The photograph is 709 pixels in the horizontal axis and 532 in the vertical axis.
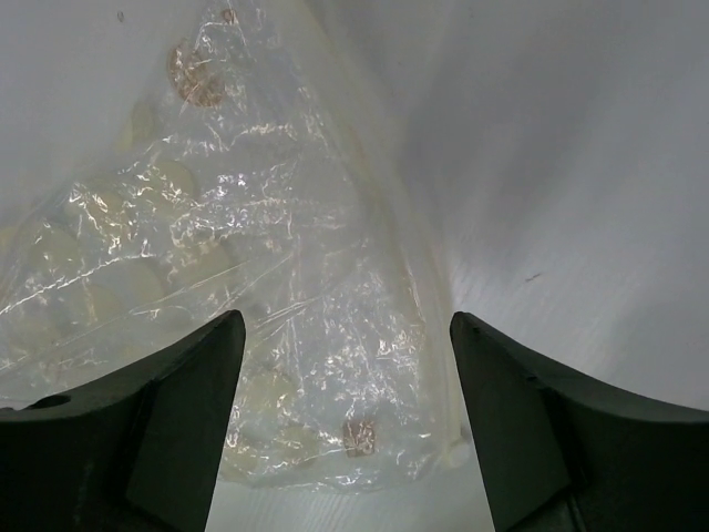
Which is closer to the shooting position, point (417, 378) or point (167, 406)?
point (167, 406)

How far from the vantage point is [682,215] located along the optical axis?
0.179 m

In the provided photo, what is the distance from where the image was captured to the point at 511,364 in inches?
3.86

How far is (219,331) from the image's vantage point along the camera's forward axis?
4.87 inches

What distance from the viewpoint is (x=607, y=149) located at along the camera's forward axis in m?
0.176

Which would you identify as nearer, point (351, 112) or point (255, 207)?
point (351, 112)

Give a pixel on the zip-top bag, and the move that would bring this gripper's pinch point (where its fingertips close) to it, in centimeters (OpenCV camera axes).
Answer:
[249,249], offset (-5.3, -3.0, 7.3)

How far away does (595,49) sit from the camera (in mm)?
165

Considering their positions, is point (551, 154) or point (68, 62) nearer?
point (551, 154)

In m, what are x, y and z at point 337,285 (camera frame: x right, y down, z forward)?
(-0.010, 0.008, 0.219)

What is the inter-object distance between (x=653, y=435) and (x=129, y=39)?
0.784ft

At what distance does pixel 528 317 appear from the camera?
206 mm

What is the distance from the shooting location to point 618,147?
6.88 inches

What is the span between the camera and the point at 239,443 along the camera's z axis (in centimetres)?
26.8

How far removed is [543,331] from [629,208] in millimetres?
67

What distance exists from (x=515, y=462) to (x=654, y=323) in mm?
145

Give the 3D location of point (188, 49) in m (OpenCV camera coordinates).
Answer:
(-0.076, -0.100, 0.194)

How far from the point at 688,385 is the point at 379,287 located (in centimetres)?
15.4

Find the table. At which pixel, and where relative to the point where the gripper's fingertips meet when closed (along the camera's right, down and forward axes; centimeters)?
[576, 155], offset (9.4, -6.7, 3.0)
